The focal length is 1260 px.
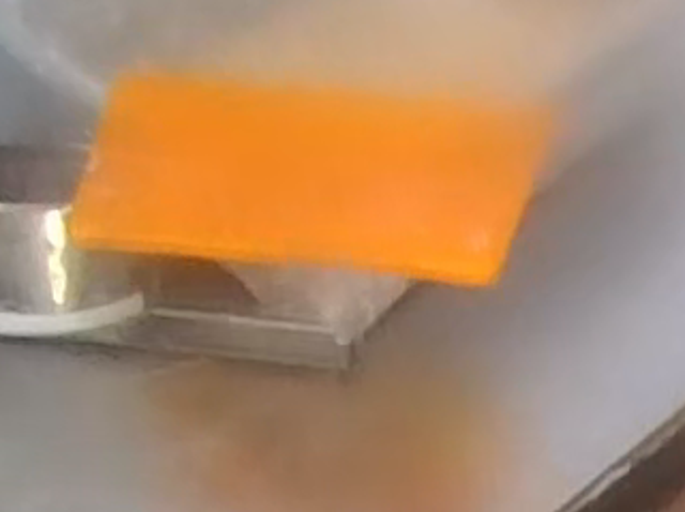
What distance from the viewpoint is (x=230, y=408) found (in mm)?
571

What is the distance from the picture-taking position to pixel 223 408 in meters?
0.571

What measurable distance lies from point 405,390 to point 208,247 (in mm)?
136

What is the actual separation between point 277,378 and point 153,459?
6.6 centimetres

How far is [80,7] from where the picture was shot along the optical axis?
61.5cm

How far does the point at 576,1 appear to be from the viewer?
0.657 meters

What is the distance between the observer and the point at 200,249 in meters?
0.484

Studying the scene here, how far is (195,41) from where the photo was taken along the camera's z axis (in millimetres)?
624

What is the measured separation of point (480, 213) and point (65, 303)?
19.3 cm

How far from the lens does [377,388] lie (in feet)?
1.877

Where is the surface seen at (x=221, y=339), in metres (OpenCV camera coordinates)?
(-0.055, 0.038, 0.578)

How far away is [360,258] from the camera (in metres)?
0.476

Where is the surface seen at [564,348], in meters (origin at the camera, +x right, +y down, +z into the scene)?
(0.103, 0.043, 0.581)

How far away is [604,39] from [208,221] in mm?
278

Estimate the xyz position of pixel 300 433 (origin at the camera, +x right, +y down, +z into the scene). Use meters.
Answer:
(-0.019, 0.079, 0.564)

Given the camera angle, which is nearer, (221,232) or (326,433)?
(221,232)

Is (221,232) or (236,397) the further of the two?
(236,397)

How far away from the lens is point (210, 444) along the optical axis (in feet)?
1.839

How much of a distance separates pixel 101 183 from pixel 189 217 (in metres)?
0.046

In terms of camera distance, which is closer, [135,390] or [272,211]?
[272,211]

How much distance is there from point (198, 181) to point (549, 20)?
9.62 inches
